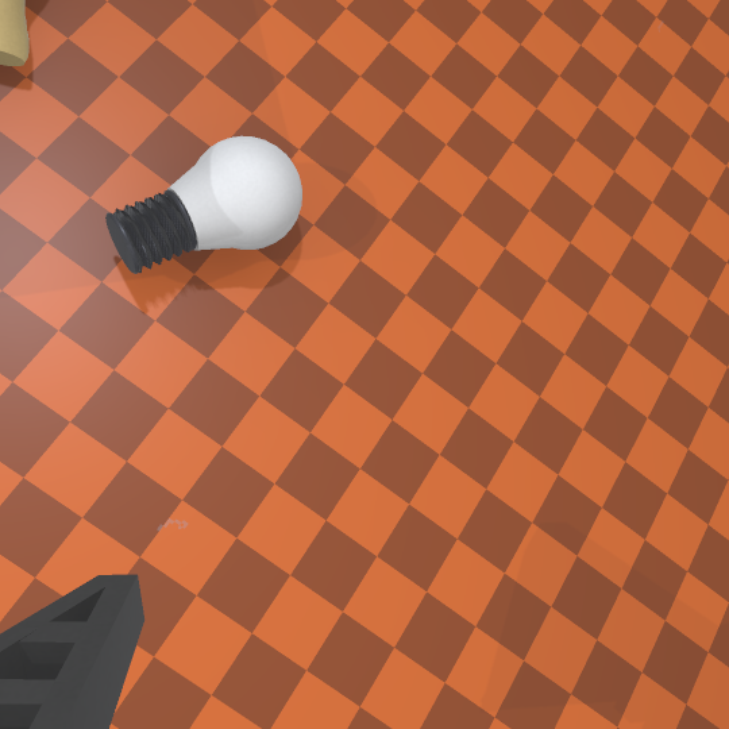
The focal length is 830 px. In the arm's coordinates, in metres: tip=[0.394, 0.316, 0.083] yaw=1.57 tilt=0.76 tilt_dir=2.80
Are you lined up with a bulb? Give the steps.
Bulb: at (213, 205)
Spot straight below the gripper: (309, 591)
Offset right in the picture ≈ -0.026 m
Offset up in the picture ≈ 0.077 m
Picture right, in the arm's axes = (cos(yaw), sin(yaw)) = (cos(1.57), sin(1.57)) = (0.001, 1.000)
Picture up, in the arm's axes = (-sin(yaw), cos(yaw)) = (-1.000, 0.001)
Move = offset right × picture right + offset up × picture up = -0.026 × (0.001, 1.000) + 0.077 × (-1.000, 0.001) = (-0.077, -0.026) m
Goal = tip + move = (0.394, 0.316) + (-0.077, -0.026) = (0.317, 0.290) m
Distance to move = √((-0.077)² + (-0.026)²) = 0.081 m
Lined up (within 0.02 m)? 0.081 ≥ 0.02, so no
